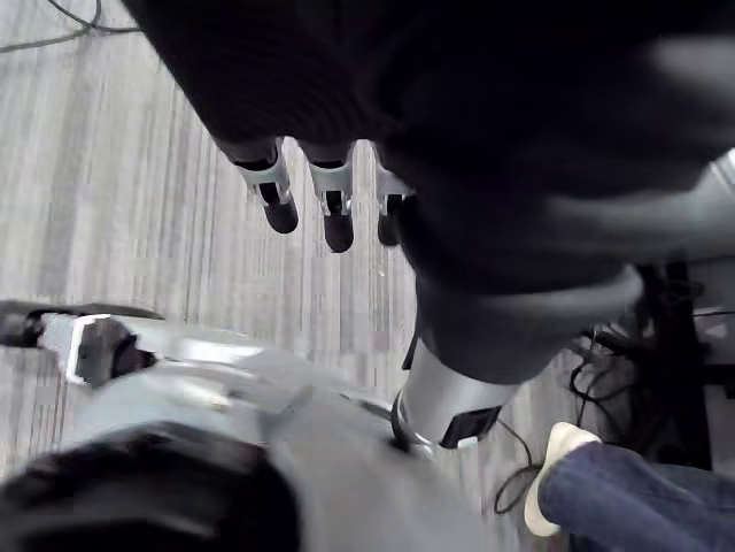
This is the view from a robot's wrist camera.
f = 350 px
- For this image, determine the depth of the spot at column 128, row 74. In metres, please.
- about 0.507 metres
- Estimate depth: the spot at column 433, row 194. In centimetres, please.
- about 6.2 centimetres
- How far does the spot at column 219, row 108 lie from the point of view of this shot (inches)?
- about 3.0 inches
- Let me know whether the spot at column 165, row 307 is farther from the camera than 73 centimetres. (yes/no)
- no
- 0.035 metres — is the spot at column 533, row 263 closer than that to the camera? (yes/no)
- no
